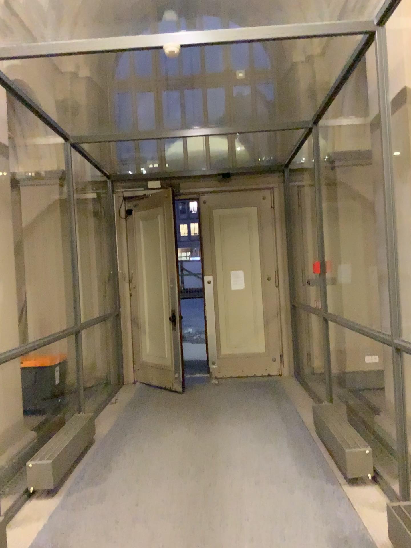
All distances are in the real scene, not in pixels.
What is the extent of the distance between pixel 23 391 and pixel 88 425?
990 mm

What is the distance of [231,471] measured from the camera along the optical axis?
3.62 m

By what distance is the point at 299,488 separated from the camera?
3314 mm

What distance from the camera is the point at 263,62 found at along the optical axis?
3590mm

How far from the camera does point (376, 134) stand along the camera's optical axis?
9.80 feet

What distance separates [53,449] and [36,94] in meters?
2.93

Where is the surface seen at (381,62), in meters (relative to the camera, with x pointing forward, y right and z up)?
(3.06, 1.19, 1.38)

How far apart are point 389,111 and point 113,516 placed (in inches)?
129

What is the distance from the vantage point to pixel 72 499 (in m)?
3.31

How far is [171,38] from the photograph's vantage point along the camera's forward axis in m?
3.01

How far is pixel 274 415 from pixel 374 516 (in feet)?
6.82

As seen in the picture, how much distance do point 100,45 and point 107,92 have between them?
995 mm

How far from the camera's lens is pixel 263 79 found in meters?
3.91

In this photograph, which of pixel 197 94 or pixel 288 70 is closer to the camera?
pixel 288 70

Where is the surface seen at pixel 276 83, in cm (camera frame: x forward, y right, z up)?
(401, 63, 163)

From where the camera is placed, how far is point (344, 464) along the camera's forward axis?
3.42 m

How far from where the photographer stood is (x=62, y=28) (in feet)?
9.77

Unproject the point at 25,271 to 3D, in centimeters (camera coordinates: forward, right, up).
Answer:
(455, -179, -4)

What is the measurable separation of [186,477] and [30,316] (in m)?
2.27
